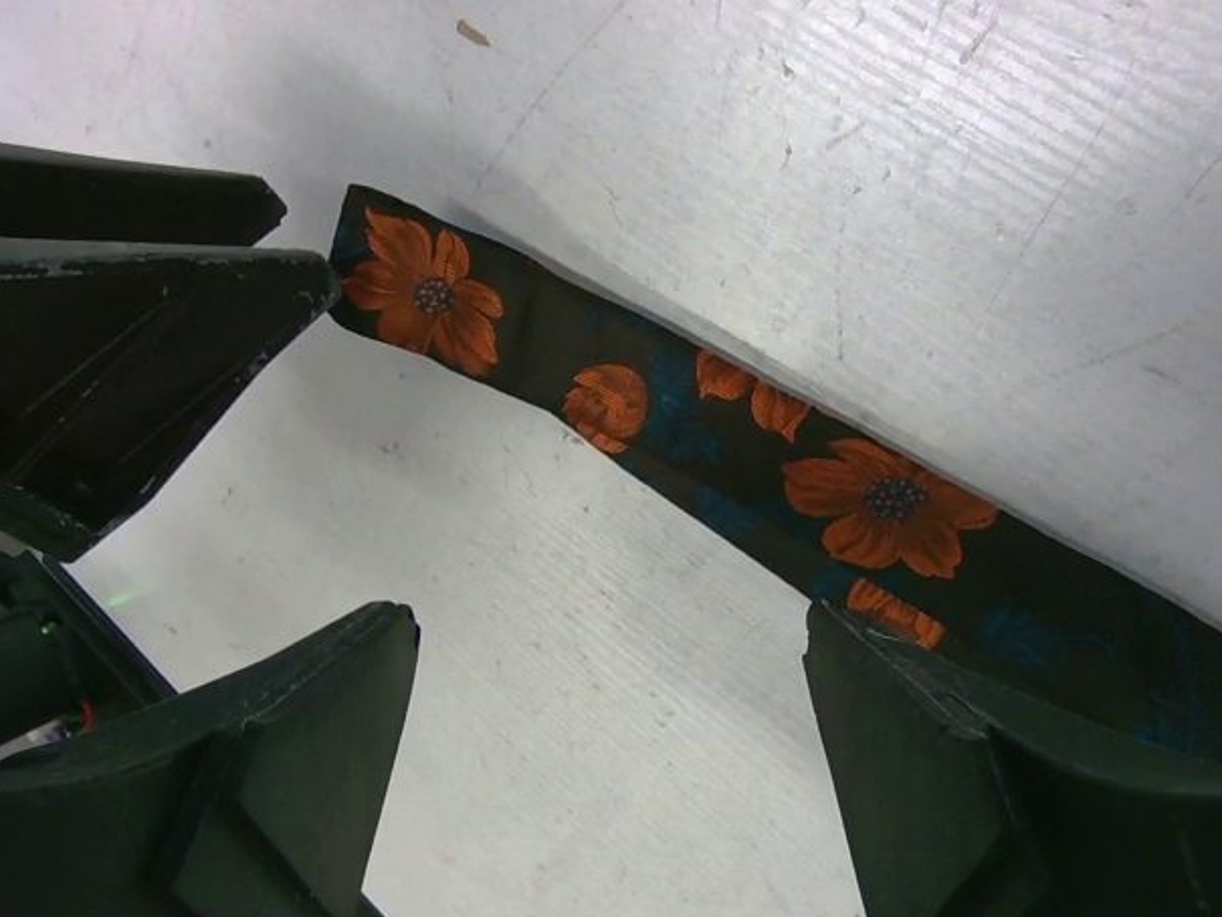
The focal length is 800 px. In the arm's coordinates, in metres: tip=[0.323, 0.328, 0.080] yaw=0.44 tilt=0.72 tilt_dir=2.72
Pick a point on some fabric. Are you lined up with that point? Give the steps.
Fabric: at (861, 526)
Going straight down, the gripper lands at: (728, 479)
Gap right in the image ≈ 0.035 m
Gap up in the image ≈ -0.005 m
Image right, in the arm's axes = (cos(yaw), sin(yaw)) = (cos(0.44), sin(0.44)) = (0.905, 0.426)
Image up, in the arm's axes = (-sin(yaw), cos(yaw)) = (-0.426, 0.905)
Move = gap right × image right + gap up × image up = 0.035 × (0.905, 0.426) + (-0.005) × (-0.426, 0.905) = (0.034, 0.010) m
New position = tip + move = (0.323, 0.328) + (0.034, 0.010) = (0.357, 0.338) m
Length of the move = √(0.034² + 0.010²) = 0.035 m
Lined up (within 0.02 m)? 0.035 ≥ 0.02, so no
